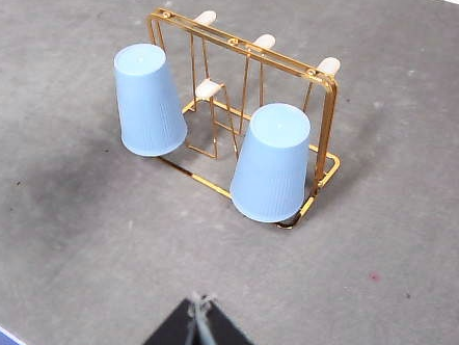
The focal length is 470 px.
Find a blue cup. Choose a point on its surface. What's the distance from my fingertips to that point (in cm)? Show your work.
Where the fingertips would meet: pixel (201, 309), depth ≈ 13.4 cm
Blue cup: pixel (153, 122), depth ≈ 51.5 cm
Ahead = object depth − fingertip depth = 51.5 − 13.4 = 38.1 cm
Right of the fingertips ≈ -5.3 cm
Down from the fingertips ≈ -13.2 cm
Distance = √(ahead² + right² + down²) = √(38.1² + (-5.3)² + (-13.2)²) = 40.7 cm
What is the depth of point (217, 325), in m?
0.111
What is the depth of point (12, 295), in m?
0.519
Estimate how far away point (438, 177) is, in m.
0.563
